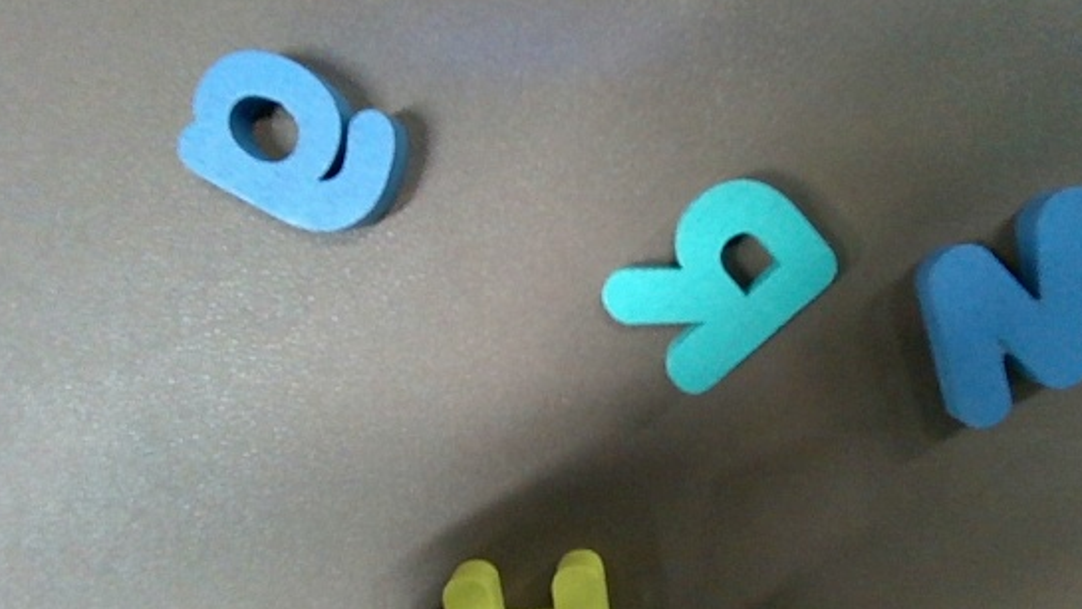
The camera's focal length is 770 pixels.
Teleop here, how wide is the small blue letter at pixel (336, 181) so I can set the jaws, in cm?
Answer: Roughly 2.2 cm.
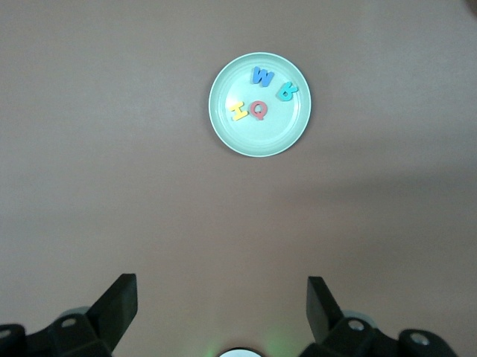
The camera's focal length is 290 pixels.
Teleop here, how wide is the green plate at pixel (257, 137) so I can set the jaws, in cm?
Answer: Roughly 19.8 cm.
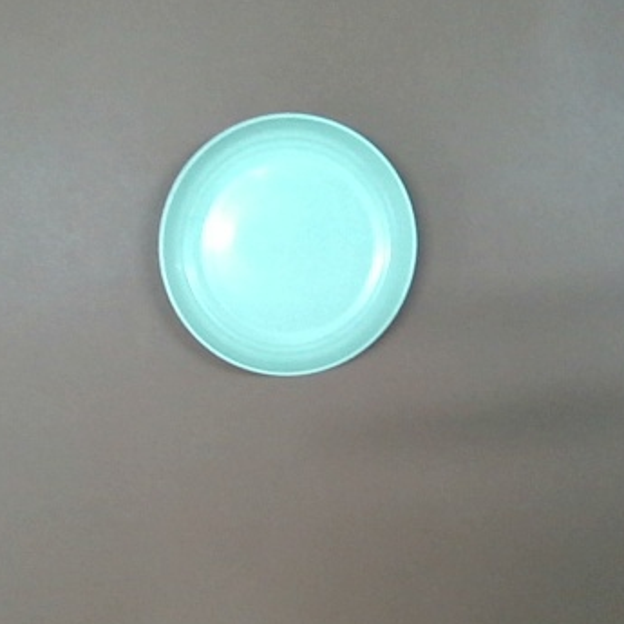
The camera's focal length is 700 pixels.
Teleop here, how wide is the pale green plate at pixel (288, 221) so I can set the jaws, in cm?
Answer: Roughly 19.8 cm.
